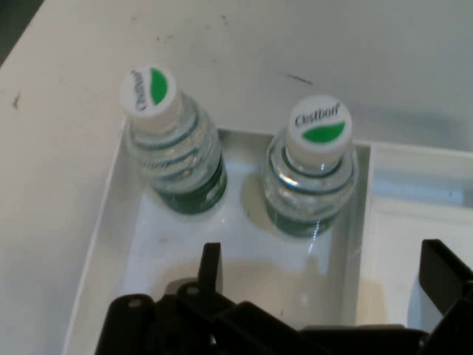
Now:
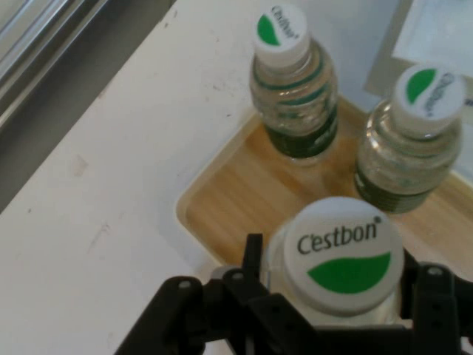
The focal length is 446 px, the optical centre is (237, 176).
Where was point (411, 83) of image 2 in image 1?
moved
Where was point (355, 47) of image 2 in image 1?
[67, 306]
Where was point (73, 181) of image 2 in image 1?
out of view
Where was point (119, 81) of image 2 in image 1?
out of view
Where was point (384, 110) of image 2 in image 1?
moved
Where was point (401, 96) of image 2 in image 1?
moved
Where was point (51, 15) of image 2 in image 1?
out of view
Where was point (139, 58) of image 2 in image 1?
out of view
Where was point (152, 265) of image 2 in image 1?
out of view
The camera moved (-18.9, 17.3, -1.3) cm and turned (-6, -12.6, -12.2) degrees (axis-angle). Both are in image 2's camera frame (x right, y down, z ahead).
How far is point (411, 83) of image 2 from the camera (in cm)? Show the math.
Match in image 1: it moved, so can't triangulate
Depth: about 21.7 cm
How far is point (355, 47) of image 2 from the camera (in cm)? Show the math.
Match in image 1: (67, 306)
Lens distortion: small
Without the rotation = (67, 306) rotated by (6, 12.6, 12.2) degrees = (157, 225)
Parallax in x = 157 - 355 = -198 px
Pixels from centre = 157 - 237 = -80 px
Depth = (focal length * move right - pixels from centre * move ahead) / parallax = (446 * (-18.9) - (-80) * (-1.3)) / (-198) = (-8429.4 - 104) / (-198) = -8533.4 / (-198) = 43.1 cm
